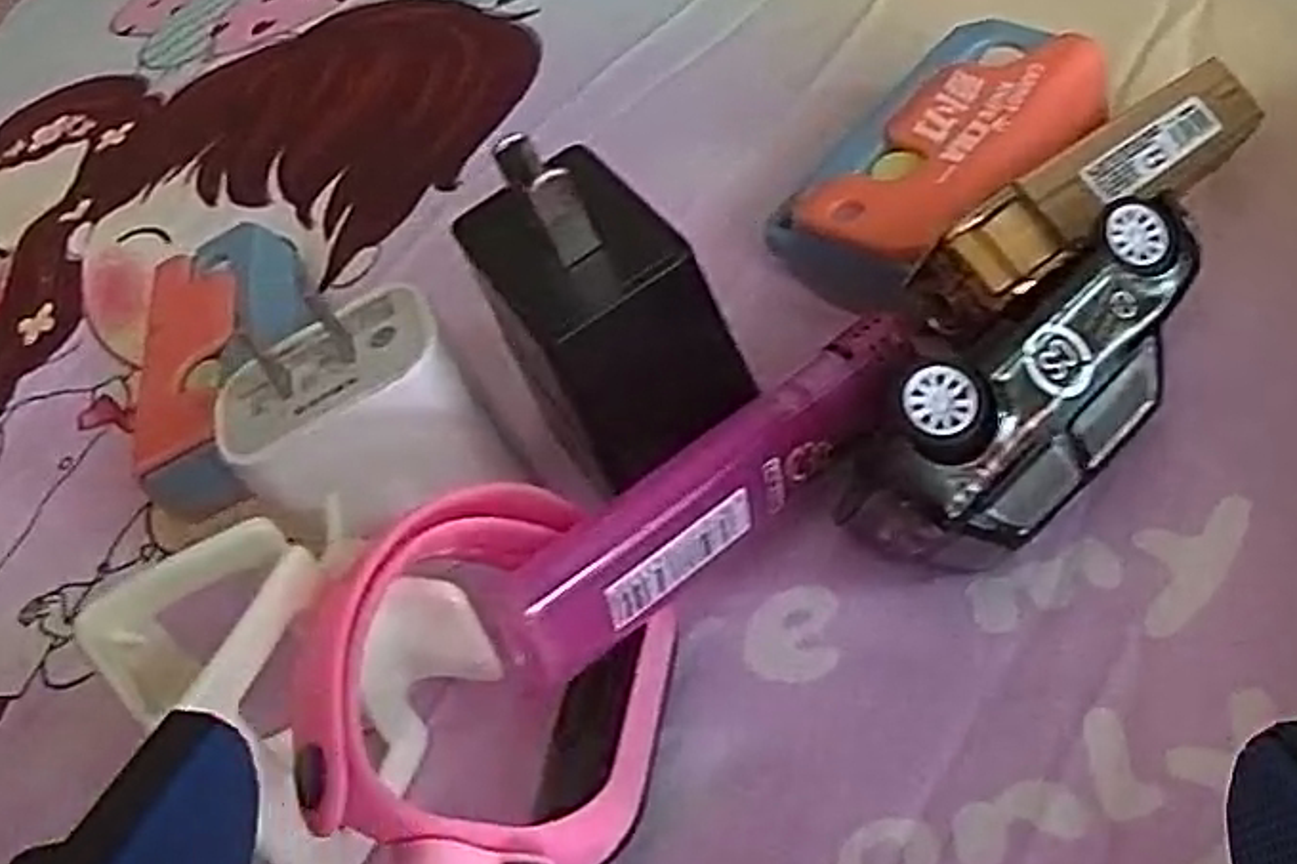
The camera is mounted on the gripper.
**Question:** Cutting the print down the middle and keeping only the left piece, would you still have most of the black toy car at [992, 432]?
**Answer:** no

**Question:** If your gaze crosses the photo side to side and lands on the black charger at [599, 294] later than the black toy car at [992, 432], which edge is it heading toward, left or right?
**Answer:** left

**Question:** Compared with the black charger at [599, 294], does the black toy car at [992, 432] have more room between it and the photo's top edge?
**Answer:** yes

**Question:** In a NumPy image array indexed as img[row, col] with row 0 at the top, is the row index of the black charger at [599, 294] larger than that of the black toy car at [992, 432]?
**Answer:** no

